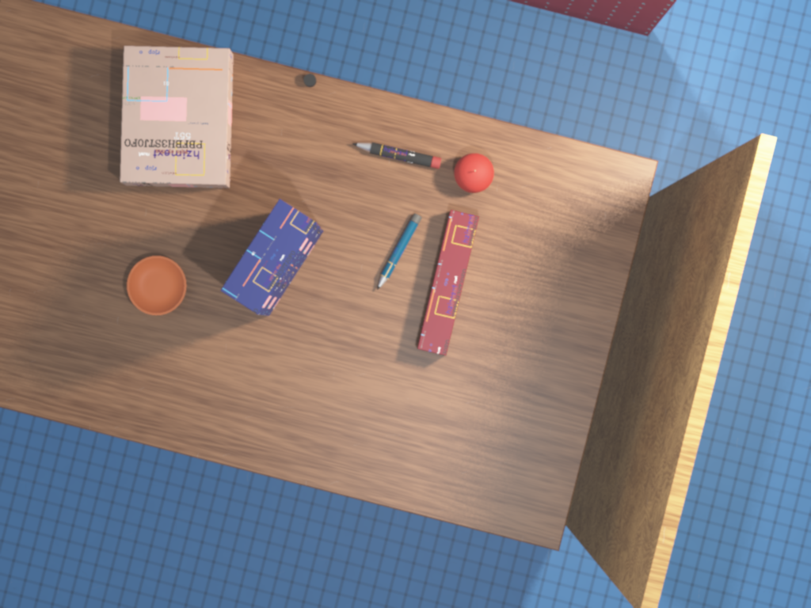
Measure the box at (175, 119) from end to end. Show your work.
Actual span ≈ 20.7 cm
Opposite edges: (174, 186), (178, 47)
Span in the image = √((178 - 174)² + (186 - 47)²) = 139 px
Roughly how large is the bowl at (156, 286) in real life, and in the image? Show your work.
Actual span ≈ 8.8 cm
Opposite edges: (156, 256), (156, 314)
Span in the image = 314 - 256 = 58 px
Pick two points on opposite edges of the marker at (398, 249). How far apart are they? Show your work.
Actual span ≈ 12.6 cm
Opposite edges: (377, 289), (417, 215)
Span in the image = √((417 - 377)² + (289 - 215)²) = 84 px
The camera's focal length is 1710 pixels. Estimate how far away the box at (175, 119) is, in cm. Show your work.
Depth = focal length · actual span / span in the image = 1710 · 20.7 / 139 = 254.7 cm
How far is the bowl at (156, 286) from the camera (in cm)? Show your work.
Depth = focal length · actual span / span in the image = 1710 · 8.8 / 58 = 259.4 cm
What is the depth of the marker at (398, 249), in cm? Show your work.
Depth = focal length · actual span / span in the image = 1710 · 12.6 / 84 = 256.5 cm
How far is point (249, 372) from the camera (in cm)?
257.9
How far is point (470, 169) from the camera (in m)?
2.530
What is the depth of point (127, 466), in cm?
335.0
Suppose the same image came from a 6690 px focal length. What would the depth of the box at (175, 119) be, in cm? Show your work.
Depth = focal length · actual span / span in the image = 6690 · 20.7 / 139 = 996.3 cm
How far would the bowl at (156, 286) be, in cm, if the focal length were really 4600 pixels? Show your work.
Depth = focal length · actual span / span in the image = 4600 · 8.8 / 58 = 697.9 cm
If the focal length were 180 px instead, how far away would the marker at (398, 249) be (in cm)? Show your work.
Depth = focal length · actual span / span in the image = 180 · 12.6 / 84 = 27.0 cm
